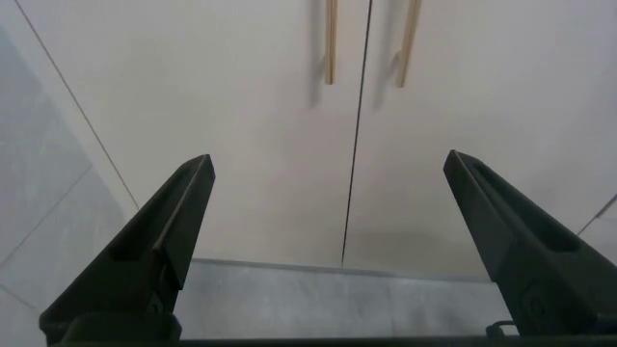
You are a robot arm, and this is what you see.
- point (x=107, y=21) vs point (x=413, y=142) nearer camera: Point (x=107, y=21)
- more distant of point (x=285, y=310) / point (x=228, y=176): Point (x=285, y=310)
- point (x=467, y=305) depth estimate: 771 mm
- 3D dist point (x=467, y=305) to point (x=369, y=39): 708 mm
